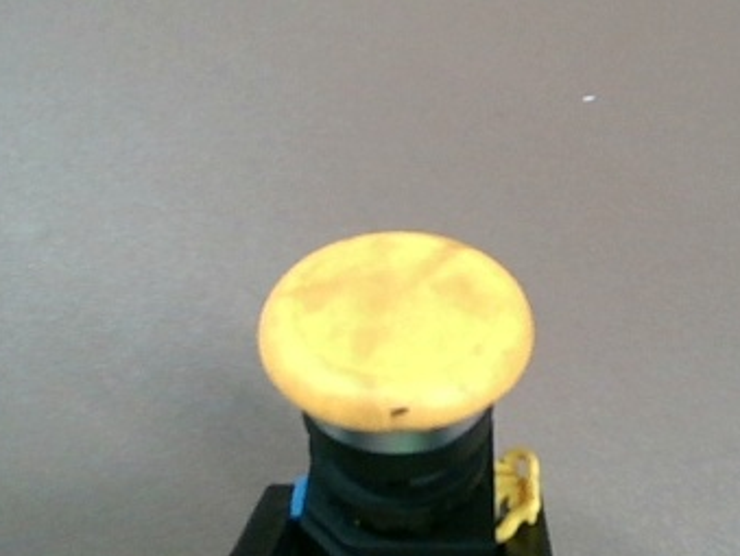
point <12, 360> depth - 0.243 m
point <243, 288> range from camera - 0.245 m
point <466, 406>/point <721, 452> farther from lens - Point <721, 452>
closer to camera (point <450, 278> vs point <389, 75>) - Point <450, 278>
depth of the cap at pixel <400, 328> - 0.117 m
point <466, 92> z distance from camera - 0.259 m
